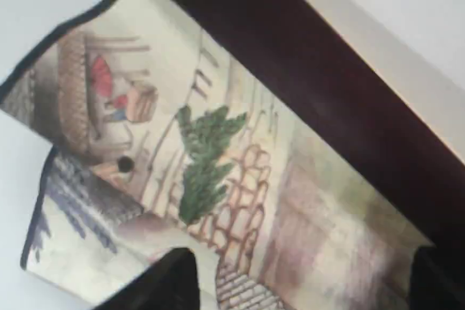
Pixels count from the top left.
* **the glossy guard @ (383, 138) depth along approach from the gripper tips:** 0.014 m
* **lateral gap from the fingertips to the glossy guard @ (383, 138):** Right by 0.020 m
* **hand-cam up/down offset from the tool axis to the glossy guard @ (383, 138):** Up by 0.034 m
